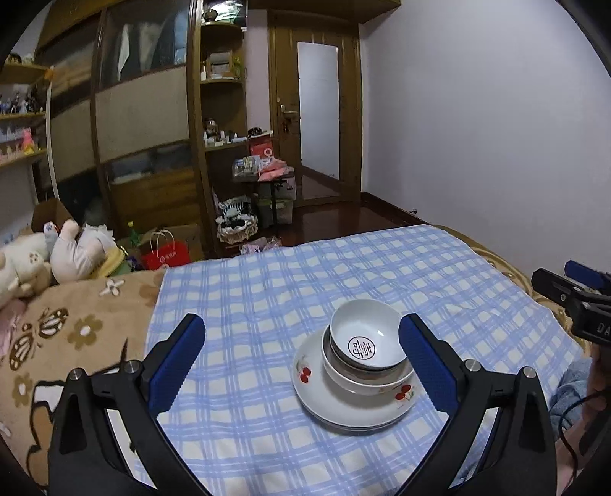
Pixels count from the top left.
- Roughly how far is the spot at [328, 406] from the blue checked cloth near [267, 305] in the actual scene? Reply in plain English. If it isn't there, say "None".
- Close to 9.5 inches.
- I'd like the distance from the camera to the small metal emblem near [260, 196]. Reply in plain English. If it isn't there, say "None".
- None
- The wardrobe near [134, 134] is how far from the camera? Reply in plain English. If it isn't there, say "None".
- About 40.0 inches from the camera.
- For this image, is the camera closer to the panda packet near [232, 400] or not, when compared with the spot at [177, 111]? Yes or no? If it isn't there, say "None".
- None
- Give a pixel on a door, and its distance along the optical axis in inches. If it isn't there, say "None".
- [317, 115], 77.2 inches
